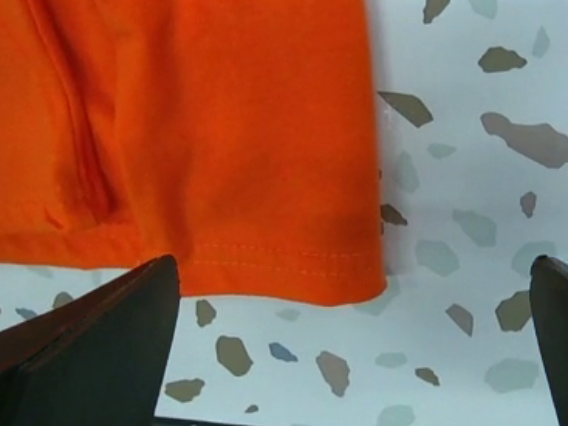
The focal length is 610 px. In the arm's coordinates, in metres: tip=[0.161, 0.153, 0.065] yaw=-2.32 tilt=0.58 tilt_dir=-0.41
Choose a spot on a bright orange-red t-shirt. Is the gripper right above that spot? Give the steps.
Bright orange-red t-shirt: pixel (110, 59)
Where the gripper would land: (392, 199)
Offset right in the image: about -0.093 m
Offset up in the image: about 0.044 m
Image right, in the arm's axes = (cos(yaw), sin(yaw)) = (cos(-2.32), sin(-2.32)) = (-0.681, -0.732)
Image up, in the arm's axes = (-sin(yaw), cos(yaw)) = (0.732, -0.681)
Move = offset right * image right + offset up * image up = -0.093 * (-0.681, -0.732) + 0.044 * (0.732, -0.681) = (0.096, 0.038) m
Goal = tip + move = (0.161, 0.153) + (0.096, 0.038) = (0.257, 0.191) m
Length of the move = sqrt(0.096^2 + 0.038^2) = 0.103 m
Lined up (within 0.02 m)? 0.103 >= 0.02, so no
